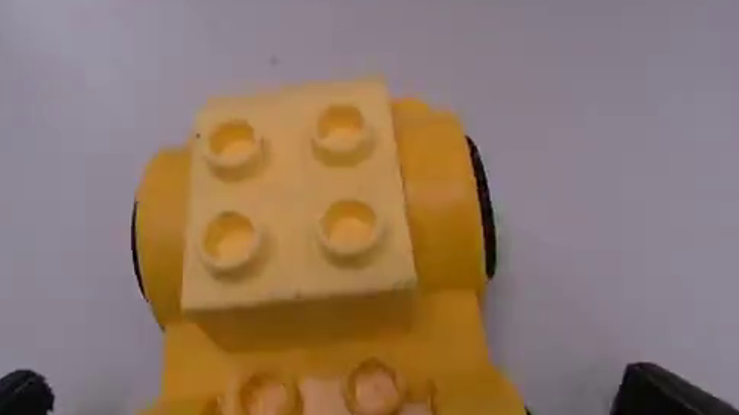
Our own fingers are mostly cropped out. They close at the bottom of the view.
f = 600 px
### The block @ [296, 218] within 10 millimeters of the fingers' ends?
nope

